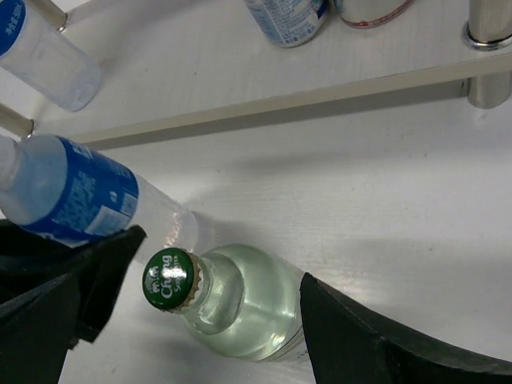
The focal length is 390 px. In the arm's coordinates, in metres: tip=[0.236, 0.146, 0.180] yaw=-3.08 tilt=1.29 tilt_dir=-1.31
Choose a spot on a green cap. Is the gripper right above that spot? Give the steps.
Green cap: at (169, 278)
Where the gripper would land: (220, 295)
Gap right in the picture ≈ -0.013 m
Gap up in the picture ≈ 0.005 m
Picture right, in the arm's axes = (cos(yaw), sin(yaw)) = (cos(-3.08), sin(-3.08)) = (-0.998, -0.062)
Picture up, in the arm's axes = (-sin(yaw), cos(yaw)) = (0.062, -0.998)
Move = gap right × picture right + gap up × picture up = -0.013 × (-0.998, -0.062) + 0.005 × (0.062, -0.998) = (0.013, -0.004) m
New position = tip + move = (0.236, 0.146) + (0.013, -0.004) = (0.249, 0.142) m
Length of the move = √(0.013² + (-0.004)²) = 0.014 m
Lined up (within 0.02 m)? 0.014 < 0.02, so yes
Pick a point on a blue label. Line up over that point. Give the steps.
Blue label: at (97, 204)
Where the gripper would land: (220, 295)
Gap right in the picture ≈ -0.094 m
Gap up in the picture ≈ 0.069 m
Picture right, in the arm's axes = (cos(yaw), sin(yaw)) = (cos(-3.08), sin(-3.08)) = (-0.998, -0.062)
Picture up, in the arm's axes = (-sin(yaw), cos(yaw)) = (0.062, -0.998)
Move = gap right × picture right + gap up × picture up = -0.094 × (-0.998, -0.062) + 0.069 × (0.062, -0.998) = (0.098, -0.063) m
New position = tip + move = (0.236, 0.146) + (0.098, -0.063) = (0.334, 0.083) m
Length of the move = √(0.098² + (-0.063)²) = 0.117 m
Already lined up (within 0.02 m)? 0.117 ≥ 0.02, so no
